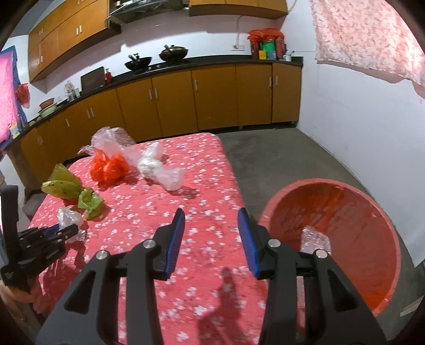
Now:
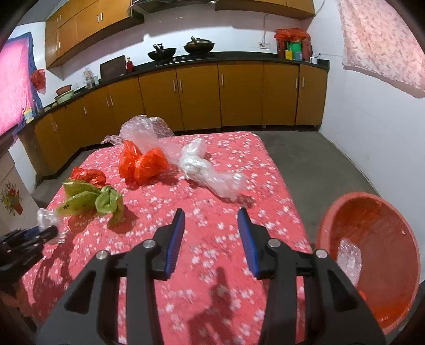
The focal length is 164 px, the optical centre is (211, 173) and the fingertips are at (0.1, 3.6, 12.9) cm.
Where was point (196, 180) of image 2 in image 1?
[151, 178]
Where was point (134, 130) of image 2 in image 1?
[102, 140]
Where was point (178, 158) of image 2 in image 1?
[137, 160]
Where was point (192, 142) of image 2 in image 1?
[150, 146]
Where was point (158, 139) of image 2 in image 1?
[123, 146]
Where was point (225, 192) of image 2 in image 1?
[171, 186]
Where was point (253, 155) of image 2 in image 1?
[205, 153]
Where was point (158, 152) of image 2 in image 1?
[119, 156]
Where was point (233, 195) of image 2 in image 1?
[178, 188]
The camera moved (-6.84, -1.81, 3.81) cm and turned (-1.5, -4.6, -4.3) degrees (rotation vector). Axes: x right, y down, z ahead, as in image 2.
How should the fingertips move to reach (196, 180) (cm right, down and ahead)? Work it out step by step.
In image 1: (151, 178)
Lens distortion: too large to triangulate
Depth by eye ≈ 27.7 cm
Right of the camera = (x − centre x) × depth / focal length = (196 − 211) × 27.7 / 164 = -2.5 cm
Down from the camera = (y − centre y) × depth / focal length = (180 − 173) × 27.7 / 164 = 1.2 cm
From the fingertips = (right, down, depth) − fingertips = (-2.5, 1.2, 27.7) − (0.1, 3.6, 12.9) = (-2.6, -2.4, 14.8) cm
Between the fingers? no
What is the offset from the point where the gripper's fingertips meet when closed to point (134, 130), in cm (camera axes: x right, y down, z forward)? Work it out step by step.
In image 1: (102, 140)
Lens distortion: too large to triangulate
Depth by eye ≈ 28.5 cm
Right of the camera ≈ -15.1 cm
Down from the camera ≈ -8.3 cm
From the fingertips = (right, down, depth) − fingertips = (-15.1, -8.3, 28.5) − (0.1, 3.6, 12.9) = (-15.2, -11.9, 15.6) cm
Between the fingers? no
